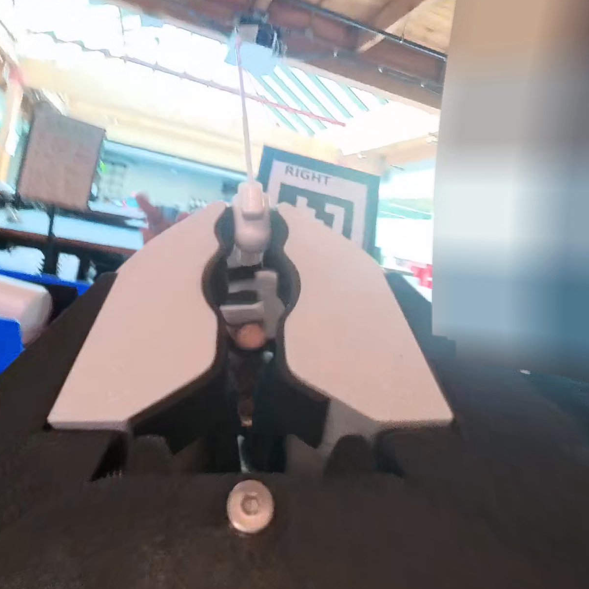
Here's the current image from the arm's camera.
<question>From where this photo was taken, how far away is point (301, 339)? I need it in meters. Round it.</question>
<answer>0.08 m</answer>
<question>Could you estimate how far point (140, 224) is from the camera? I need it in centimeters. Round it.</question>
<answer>281 cm</answer>
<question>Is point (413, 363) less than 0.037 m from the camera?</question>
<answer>no</answer>
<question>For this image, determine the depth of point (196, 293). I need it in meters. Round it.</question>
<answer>0.09 m</answer>
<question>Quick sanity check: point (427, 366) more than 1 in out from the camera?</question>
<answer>yes</answer>
